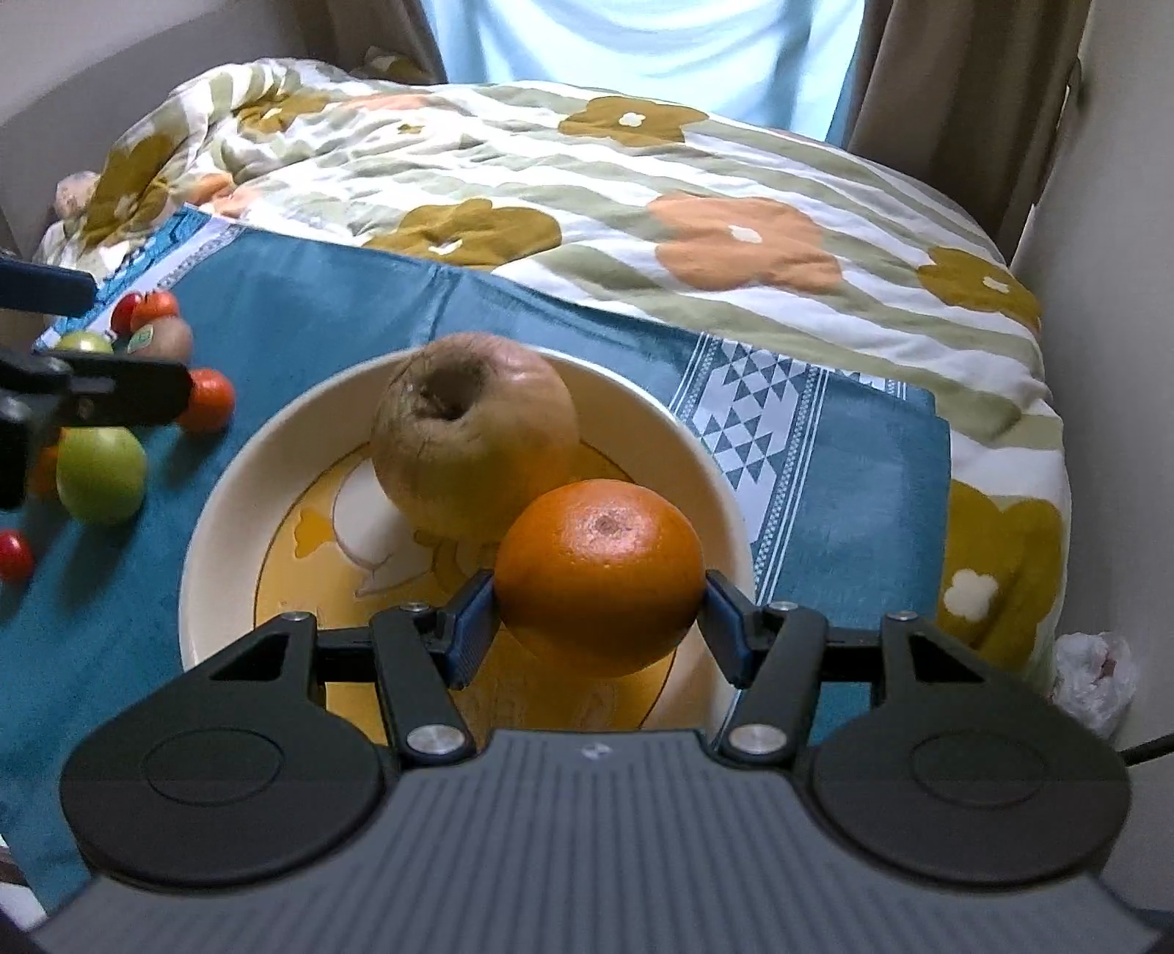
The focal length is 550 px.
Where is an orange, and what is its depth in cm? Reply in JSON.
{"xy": [601, 568], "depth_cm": 11.8}
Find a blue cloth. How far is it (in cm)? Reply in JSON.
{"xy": [850, 538], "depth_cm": 20.9}
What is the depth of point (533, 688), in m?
0.17
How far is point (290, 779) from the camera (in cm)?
4.4
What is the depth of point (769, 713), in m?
0.06
